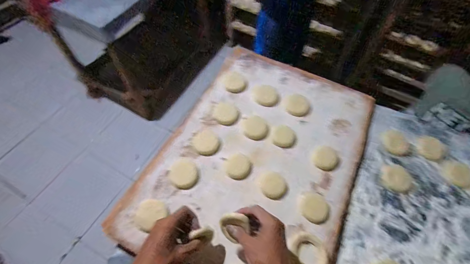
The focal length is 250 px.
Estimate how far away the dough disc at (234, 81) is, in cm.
67.4
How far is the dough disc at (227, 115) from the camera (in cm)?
62.3
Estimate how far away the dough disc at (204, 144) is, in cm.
58.4
